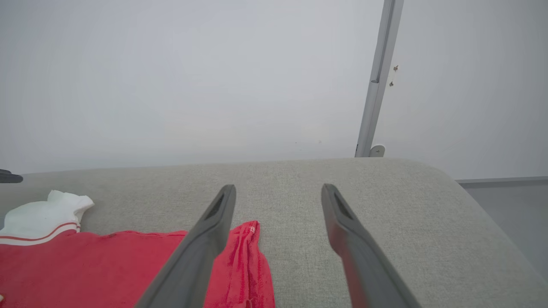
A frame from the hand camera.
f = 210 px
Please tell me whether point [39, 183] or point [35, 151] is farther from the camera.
point [35, 151]

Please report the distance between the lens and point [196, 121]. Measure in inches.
21.2

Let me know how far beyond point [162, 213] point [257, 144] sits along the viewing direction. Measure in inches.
10.1

